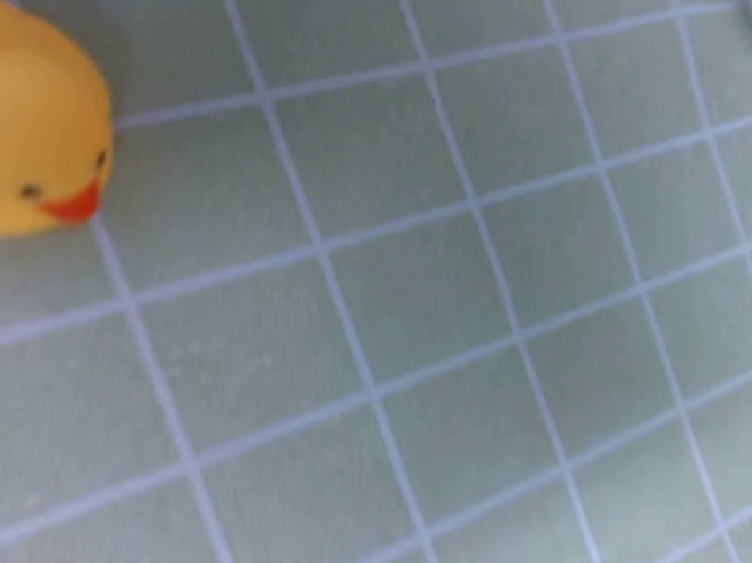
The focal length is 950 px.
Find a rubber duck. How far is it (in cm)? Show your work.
Location: (48, 121)
Edges: (57, 29), (57, 227)
Apparent span = 227 − 29 = 198 px
True span ≈ 4.4 cm
Distance = focal length × true span ÷ apparent span = 950 × 4.4 ÷ 198 = 21.1 cm
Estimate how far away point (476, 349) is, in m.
0.27
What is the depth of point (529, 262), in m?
0.28
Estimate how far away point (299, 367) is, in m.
0.24
